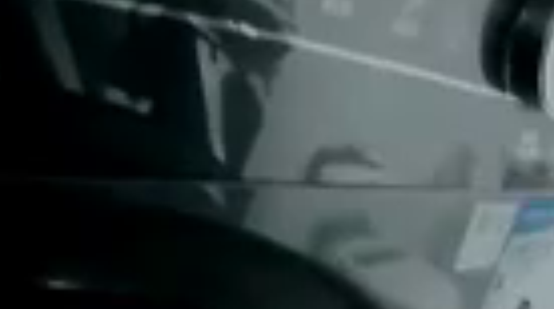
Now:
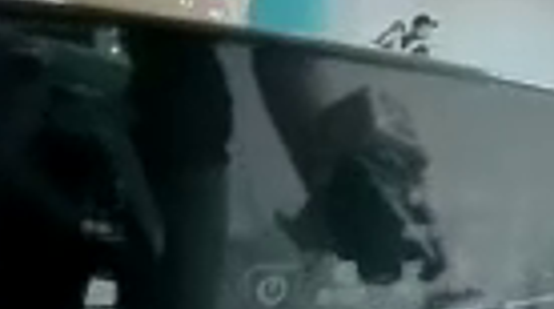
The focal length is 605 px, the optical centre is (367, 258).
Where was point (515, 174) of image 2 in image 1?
out of view
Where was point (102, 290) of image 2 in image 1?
out of view
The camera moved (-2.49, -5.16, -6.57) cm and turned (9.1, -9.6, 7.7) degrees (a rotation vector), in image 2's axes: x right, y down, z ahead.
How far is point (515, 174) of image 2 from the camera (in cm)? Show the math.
Match in image 1: out of view, so can't triangulate
Estimated depth ≈ 23.5 cm
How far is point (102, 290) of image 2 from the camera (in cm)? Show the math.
Match in image 1: out of view, so can't triangulate
Estimated depth ≈ 15.7 cm
